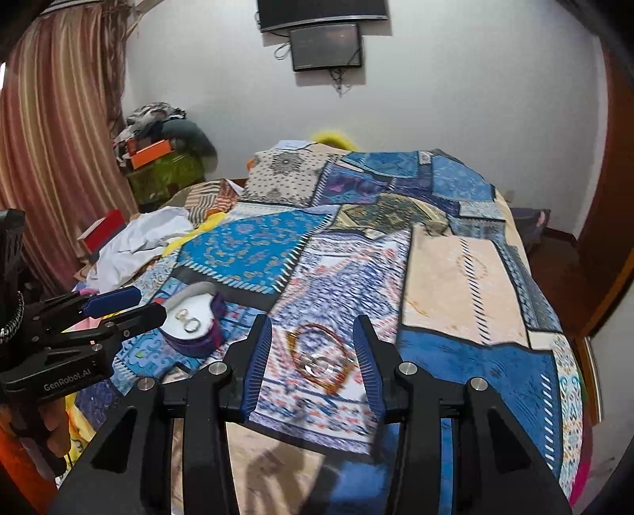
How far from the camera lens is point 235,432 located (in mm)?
142

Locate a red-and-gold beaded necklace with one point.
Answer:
(321, 359)

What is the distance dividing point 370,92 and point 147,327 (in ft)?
4.940

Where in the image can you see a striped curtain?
(52,151)

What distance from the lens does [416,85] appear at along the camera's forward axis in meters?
1.021

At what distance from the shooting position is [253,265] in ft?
1.241

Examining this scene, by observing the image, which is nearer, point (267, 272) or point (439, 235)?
point (267, 272)

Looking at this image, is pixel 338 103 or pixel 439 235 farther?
pixel 338 103

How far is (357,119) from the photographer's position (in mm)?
1275

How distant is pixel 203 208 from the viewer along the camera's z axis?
1044mm

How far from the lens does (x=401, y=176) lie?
0.705 metres

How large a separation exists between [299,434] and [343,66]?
1499mm

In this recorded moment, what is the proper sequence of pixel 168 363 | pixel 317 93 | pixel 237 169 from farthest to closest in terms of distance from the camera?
pixel 237 169, pixel 317 93, pixel 168 363

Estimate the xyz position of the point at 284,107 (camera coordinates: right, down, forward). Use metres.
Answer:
(-0.153, -0.981, 1.324)

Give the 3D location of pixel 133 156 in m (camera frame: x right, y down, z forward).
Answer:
(-1.124, -0.680, 1.167)

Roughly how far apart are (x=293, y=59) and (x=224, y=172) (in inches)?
40.14

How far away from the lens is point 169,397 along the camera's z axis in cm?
6.4

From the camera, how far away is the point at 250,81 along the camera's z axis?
1.239m

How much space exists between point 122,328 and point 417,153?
0.909 metres
